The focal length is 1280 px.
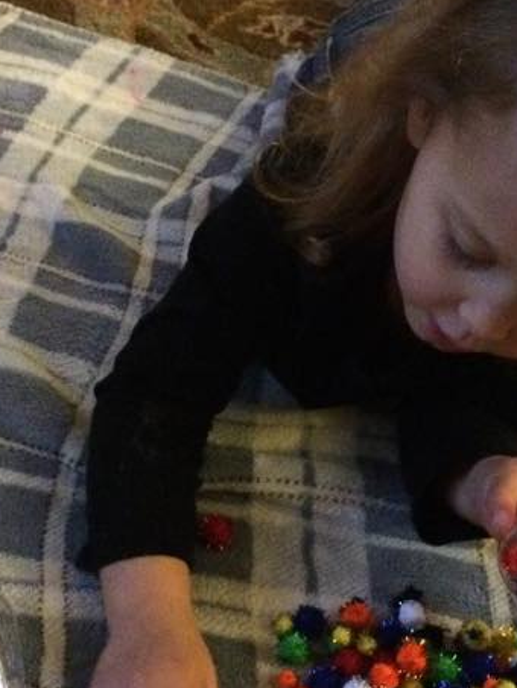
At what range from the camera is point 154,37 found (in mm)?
1275

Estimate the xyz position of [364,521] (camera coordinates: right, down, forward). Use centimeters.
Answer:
(7, 12, 83)

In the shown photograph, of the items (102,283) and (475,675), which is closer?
(475,675)

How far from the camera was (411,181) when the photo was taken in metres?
0.72

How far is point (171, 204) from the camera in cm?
102

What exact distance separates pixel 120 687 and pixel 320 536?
0.20m

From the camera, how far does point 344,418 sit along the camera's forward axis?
90 centimetres

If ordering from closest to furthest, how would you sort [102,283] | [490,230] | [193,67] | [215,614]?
1. [490,230]
2. [215,614]
3. [102,283]
4. [193,67]

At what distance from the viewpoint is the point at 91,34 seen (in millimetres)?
1203

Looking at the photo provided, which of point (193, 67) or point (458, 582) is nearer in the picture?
point (458, 582)

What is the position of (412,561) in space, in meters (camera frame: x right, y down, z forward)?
(0.10, 0.14, 0.81)

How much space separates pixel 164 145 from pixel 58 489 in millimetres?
400

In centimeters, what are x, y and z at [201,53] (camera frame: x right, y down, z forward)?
(-6, -28, 126)

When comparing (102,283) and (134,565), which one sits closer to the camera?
(134,565)

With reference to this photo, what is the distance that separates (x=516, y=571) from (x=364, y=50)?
1.11 ft

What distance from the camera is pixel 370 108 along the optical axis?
764mm

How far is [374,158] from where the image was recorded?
77 centimetres

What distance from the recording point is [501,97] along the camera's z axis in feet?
2.12

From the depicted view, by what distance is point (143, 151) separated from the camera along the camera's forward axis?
3.54ft

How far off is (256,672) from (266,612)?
0.04 meters

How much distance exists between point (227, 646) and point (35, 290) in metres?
0.31

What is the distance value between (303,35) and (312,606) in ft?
2.37

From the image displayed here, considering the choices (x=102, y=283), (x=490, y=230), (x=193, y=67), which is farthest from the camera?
(x=193, y=67)
